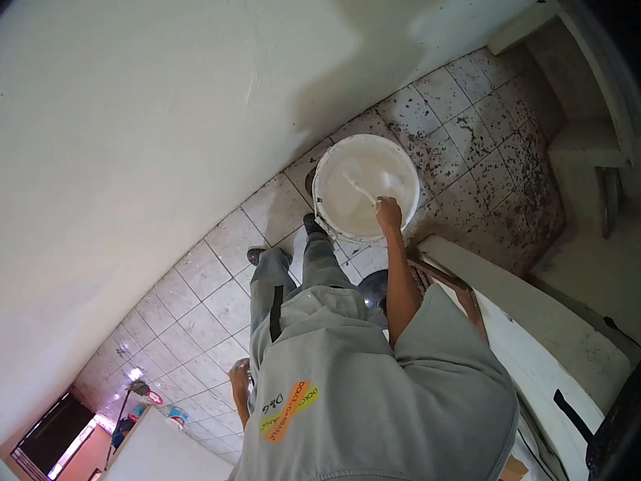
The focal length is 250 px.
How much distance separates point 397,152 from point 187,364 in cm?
200.8

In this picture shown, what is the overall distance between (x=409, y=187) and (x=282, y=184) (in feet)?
2.52

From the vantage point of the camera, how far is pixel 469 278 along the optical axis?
78.3cm

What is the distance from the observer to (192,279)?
4.596 ft

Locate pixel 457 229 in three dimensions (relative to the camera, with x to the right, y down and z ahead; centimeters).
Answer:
(83.2, -7.0, 132.0)

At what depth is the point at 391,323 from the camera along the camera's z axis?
41.9 cm

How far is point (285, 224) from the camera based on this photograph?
4.242 feet

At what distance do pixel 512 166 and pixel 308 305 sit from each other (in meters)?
1.55

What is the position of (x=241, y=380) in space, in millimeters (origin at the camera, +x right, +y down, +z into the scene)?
(-195, 356, 529)

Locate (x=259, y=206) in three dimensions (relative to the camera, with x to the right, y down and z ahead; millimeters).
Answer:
(-325, -186, 1291)

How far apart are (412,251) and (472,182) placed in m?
0.58

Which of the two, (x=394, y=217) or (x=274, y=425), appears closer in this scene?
(x=274, y=425)

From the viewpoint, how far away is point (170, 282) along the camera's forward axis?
4.649 feet

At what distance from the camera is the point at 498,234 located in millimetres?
1292

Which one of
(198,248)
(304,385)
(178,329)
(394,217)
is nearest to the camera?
(304,385)

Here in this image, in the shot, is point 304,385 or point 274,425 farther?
point 304,385

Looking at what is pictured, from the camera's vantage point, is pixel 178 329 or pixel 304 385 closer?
pixel 304 385

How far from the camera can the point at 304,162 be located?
124.0 cm

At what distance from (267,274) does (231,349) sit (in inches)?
36.05

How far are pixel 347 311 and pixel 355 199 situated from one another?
0.43m

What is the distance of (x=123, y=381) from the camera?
1815 millimetres

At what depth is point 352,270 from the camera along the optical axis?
4.467ft

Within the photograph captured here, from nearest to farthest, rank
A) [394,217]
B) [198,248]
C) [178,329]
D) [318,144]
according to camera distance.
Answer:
[394,217], [318,144], [198,248], [178,329]
